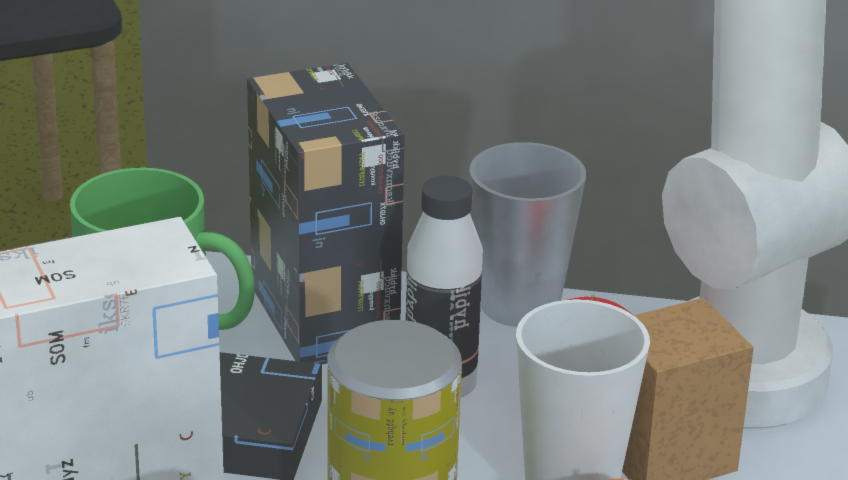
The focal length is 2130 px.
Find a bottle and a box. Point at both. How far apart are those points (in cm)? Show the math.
Bottle: at (447, 270), depth ~ 127.1 cm
Box: at (689, 396), depth ~ 121.8 cm
Difference across the image ~ 15.5 cm
Depth difference = 127.1 - 121.8 = 5.3 cm
Total distance = sqrt(difference across the image**2 + depth difference**2) = sqrt(15.5**2 + 5.3**2) = 16.4 cm
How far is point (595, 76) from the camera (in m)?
1.57
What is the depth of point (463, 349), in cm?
130.6
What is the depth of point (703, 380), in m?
1.22
